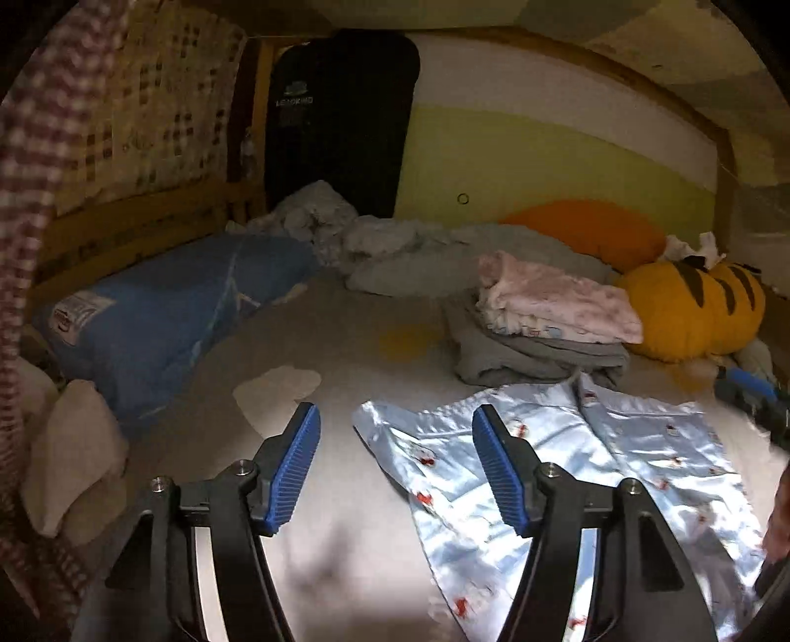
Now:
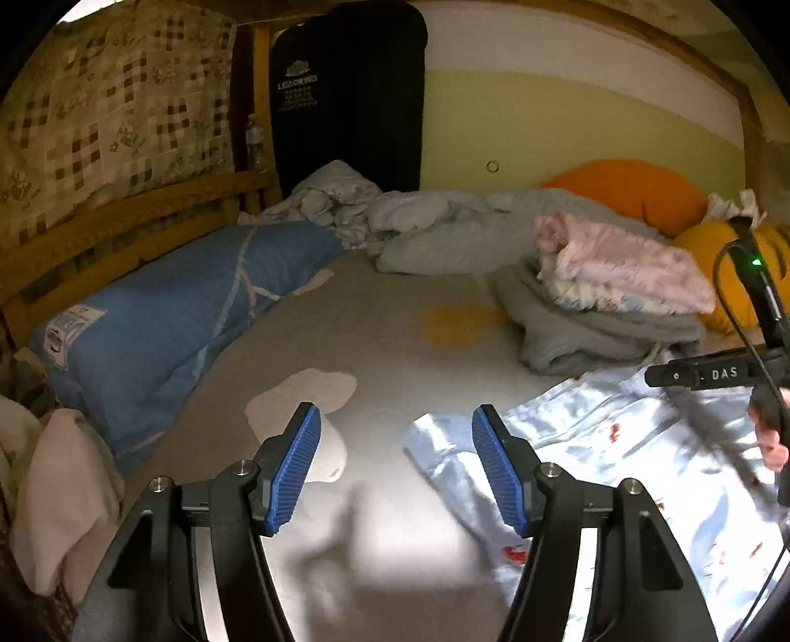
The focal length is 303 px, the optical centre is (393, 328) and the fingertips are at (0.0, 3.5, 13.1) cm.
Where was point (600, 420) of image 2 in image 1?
[510, 420]
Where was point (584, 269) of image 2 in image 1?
[510, 302]
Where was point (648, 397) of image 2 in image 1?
[553, 406]
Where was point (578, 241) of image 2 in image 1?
[508, 279]
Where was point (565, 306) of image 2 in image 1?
[495, 331]
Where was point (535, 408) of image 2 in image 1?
[459, 407]
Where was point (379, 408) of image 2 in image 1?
[338, 399]
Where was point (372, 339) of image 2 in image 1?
[336, 346]
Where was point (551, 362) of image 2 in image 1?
[479, 374]
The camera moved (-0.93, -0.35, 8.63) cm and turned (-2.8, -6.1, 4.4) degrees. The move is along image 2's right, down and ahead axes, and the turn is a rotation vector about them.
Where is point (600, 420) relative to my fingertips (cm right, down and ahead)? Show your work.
In image 1: (510, 420)
Lens distortion: too large to triangulate
Depth by eye ≈ 20.3 cm
Right of the camera ≈ 17.5 cm
Down from the camera ≈ 7.7 cm
Offset = (right, down, depth) − fingertips = (17.5, 7.7, 20.3) − (0.0, 3.5, 13.1) = (17.5, 4.2, 7.2) cm
Between the fingers? no
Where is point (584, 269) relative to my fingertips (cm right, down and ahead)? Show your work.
In image 1: (510, 302)
Lens distortion: too large to triangulate
Depth by eye ≈ 25.7 cm
Right of the camera ≈ 19.3 cm
Down from the camera ≈ -6.0 cm
Offset = (right, down, depth) − fingertips = (19.3, -6.0, 25.7) − (0.0, 3.5, 13.1) = (19.3, -9.5, 12.6) cm
Between the fingers? no
